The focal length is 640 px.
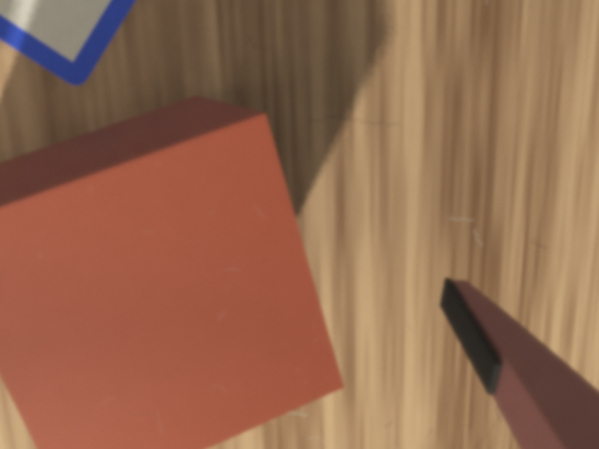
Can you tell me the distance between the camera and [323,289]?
0.636ft

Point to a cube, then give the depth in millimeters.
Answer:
(141, 291), 112 millimeters

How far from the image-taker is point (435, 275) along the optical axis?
20.7 cm

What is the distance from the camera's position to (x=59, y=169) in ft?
0.39

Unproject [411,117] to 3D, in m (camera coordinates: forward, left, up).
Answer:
(0.190, -0.032, 0.031)

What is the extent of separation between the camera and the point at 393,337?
0.680 feet

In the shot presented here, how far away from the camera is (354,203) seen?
7.50 inches

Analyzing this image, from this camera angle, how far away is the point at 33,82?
0.15 m

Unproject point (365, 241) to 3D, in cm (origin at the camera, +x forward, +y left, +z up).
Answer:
(19.5, -2.0, -0.5)

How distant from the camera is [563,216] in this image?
0.22 metres

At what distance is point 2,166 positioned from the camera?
146 mm
